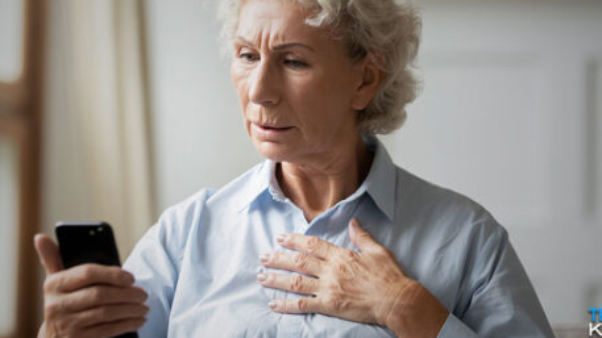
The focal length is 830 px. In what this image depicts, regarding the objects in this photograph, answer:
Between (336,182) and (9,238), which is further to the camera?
(9,238)

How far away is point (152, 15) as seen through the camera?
3100 mm

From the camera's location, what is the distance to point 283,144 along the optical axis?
149cm

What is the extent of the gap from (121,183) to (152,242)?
1.27 metres

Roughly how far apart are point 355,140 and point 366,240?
0.25 metres

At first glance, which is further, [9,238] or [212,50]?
[212,50]

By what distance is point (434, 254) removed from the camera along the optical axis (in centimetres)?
147

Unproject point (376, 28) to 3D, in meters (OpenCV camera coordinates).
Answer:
(0.14, -0.26, 1.54)

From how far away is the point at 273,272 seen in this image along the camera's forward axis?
56.6 inches

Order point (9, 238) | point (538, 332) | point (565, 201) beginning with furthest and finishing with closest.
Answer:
point (565, 201) → point (9, 238) → point (538, 332)

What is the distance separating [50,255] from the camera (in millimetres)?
1192

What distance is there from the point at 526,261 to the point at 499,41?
811mm

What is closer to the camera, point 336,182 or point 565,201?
point 336,182

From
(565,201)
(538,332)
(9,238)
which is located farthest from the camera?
(565,201)

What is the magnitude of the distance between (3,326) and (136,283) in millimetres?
1238

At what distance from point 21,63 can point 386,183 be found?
1583mm

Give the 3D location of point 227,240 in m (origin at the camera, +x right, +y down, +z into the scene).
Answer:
(-0.14, 0.13, 1.54)

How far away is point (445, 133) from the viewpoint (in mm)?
3084

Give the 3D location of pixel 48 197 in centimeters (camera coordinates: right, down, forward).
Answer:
(-81, 9, 265)

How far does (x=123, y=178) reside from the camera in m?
2.79

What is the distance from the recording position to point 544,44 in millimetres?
3037

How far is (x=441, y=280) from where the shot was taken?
145 centimetres

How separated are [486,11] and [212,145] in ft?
3.71
